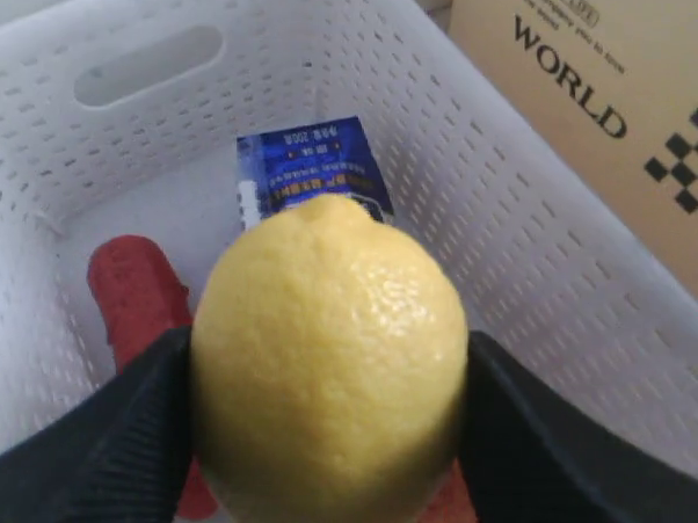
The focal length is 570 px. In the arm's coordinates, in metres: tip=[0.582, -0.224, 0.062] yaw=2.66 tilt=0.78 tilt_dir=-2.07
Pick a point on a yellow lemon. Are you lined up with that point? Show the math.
Yellow lemon: pixel (331, 336)
Going straight down, the gripper lands at: (332, 371)
Error right in the image ≈ -0.002 m
Error up in the image ≈ 0.000 m
Image right, in the arm's axes = (cos(yaw), sin(yaw)) = (cos(2.66), sin(2.66)) = (-0.886, 0.463)
Image up, in the arm's axes = (-sin(yaw), cos(yaw)) = (-0.463, -0.886)
Move = error right * image right + error up * image up = -0.002 * (-0.886, 0.463) + 0.000 * (-0.463, -0.886) = (0.002, -0.001) m
New position = tip + move = (0.582, -0.224) + (0.002, -0.001) = (0.584, -0.225) m
Distance to move = sqrt(0.002^2 + (-0.001)^2) = 0.002 m
Lined up (within 0.02 m)? 0.002 < 0.02, so yes
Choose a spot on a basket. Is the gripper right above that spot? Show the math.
Basket: pixel (103, 106)
Going straight down, the gripper lands at: (332, 371)
Error right in the image ≈ -0.079 m
Error up in the image ≈ 0.099 m
Image right, in the arm's axes = (cos(yaw), sin(yaw)) = (cos(2.66), sin(2.66)) = (-0.886, 0.463)
Image up, in the arm's axes = (-sin(yaw), cos(yaw)) = (-0.463, -0.886)
Move = error right * image right + error up * image up = -0.079 * (-0.886, 0.463) + 0.099 * (-0.463, -0.886) = (0.024, -0.124) m
New position = tip + move = (0.582, -0.224) + (0.024, -0.124) = (0.606, -0.348) m
Distance to move = sqrt(0.024^2 + (-0.124)^2) = 0.126 m
Lined up (within 0.02 m)? 0.126 >= 0.02, so no
